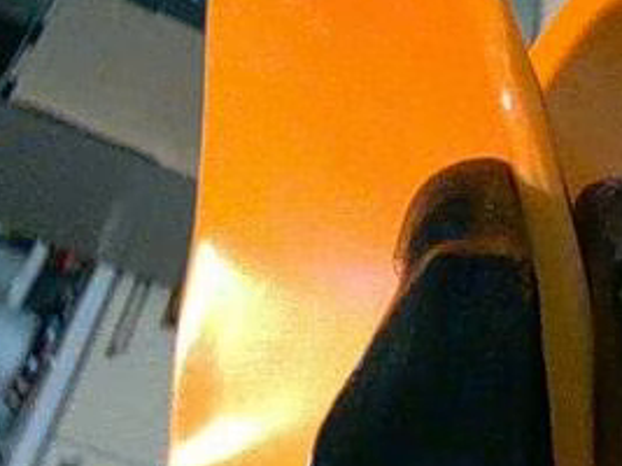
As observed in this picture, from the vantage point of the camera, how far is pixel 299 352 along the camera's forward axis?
20.8 centimetres

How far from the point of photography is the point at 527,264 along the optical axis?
0.072 m

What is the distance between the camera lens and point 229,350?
0.221 metres

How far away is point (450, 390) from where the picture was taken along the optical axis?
63mm

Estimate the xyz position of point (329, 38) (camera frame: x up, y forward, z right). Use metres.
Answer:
(0.035, 0.169, 0.003)

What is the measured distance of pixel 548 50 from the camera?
0.297 meters

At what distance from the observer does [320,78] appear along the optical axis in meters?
0.177

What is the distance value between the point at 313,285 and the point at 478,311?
0.136m

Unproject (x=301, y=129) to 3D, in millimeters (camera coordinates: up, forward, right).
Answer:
(20, 188, -2)

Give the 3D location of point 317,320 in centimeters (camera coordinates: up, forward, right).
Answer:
(-1.8, 20.3, 0.2)

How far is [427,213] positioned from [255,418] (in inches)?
5.62

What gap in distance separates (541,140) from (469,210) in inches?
0.54

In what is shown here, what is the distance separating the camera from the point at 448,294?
0.069 meters

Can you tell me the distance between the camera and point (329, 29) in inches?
6.59

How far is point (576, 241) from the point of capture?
3.13 inches
